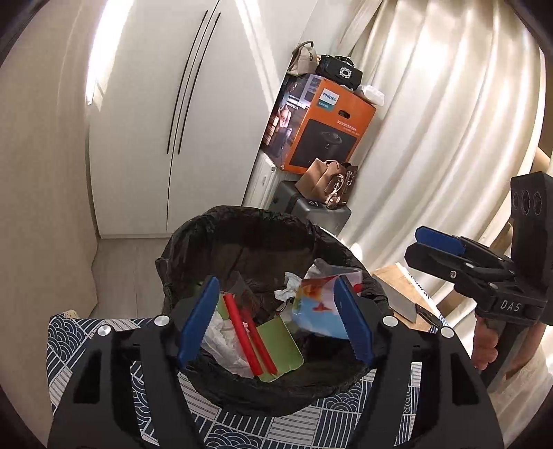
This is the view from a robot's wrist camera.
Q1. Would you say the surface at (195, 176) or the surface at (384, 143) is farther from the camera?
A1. surface at (195, 176)

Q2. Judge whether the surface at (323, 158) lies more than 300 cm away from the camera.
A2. no

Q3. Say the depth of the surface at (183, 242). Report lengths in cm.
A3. 20.1

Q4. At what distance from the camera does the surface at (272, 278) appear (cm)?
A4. 35.1

